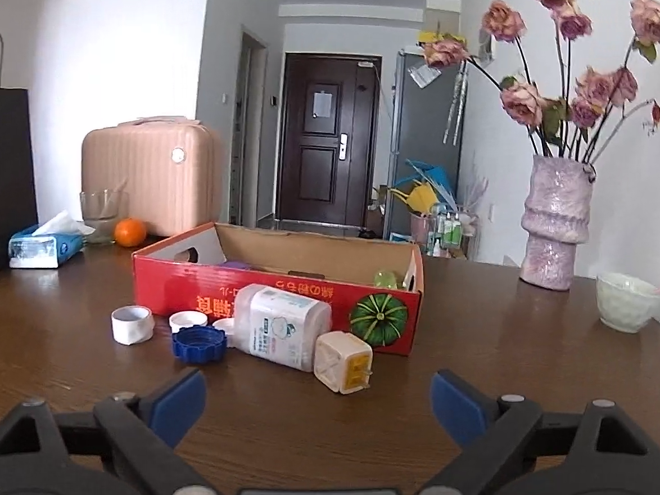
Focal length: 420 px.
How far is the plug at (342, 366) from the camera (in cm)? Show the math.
Actual span ≈ 5.2 cm
Opposite edges: (339, 393), (346, 333)
Span in the image = √((346 - 339)² + (393 - 333)²) = 60 px
Distance from the camera = focal length · actual span / span in the image = 420 · 5.2 / 60 = 36.4 cm
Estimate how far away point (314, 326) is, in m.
0.360
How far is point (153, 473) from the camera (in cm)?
6.0
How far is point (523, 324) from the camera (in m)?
0.521
